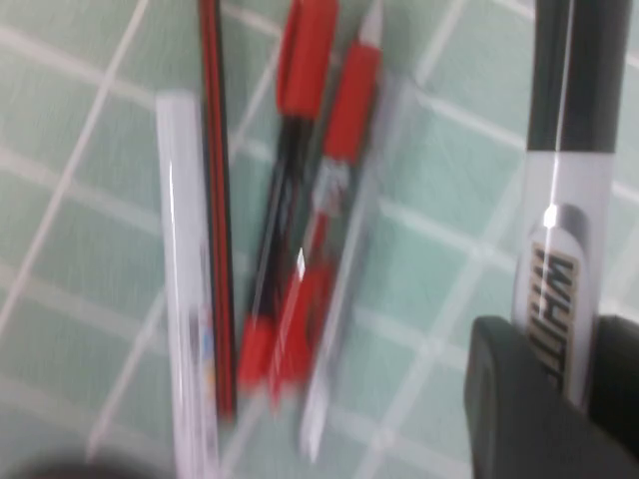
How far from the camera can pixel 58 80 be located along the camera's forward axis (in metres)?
0.20

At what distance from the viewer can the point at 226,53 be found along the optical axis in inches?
7.71

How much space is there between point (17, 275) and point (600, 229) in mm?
183

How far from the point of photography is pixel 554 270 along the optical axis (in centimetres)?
10.6

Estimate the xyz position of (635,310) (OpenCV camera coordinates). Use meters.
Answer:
(0.114, 0.023, 0.214)

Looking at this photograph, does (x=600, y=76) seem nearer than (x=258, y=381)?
Yes

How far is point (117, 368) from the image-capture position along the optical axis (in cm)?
21.3

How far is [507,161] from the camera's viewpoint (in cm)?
20.8

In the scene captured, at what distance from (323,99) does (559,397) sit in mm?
143

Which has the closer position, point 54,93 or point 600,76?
point 600,76

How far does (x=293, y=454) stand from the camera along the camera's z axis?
21.7cm

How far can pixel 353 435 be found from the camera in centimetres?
21.6

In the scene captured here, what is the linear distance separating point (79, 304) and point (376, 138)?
0.386ft

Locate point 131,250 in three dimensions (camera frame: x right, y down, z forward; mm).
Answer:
(-62, 2, 208)

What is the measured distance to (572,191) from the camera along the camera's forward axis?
0.340ft

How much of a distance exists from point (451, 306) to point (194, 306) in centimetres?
8.9

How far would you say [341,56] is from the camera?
0.662 feet

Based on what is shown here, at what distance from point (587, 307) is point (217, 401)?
140mm

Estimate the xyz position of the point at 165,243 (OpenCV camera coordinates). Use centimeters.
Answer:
(-4.9, -0.1, 20.4)

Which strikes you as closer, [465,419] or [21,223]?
[465,419]

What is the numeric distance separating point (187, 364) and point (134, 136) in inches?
3.12
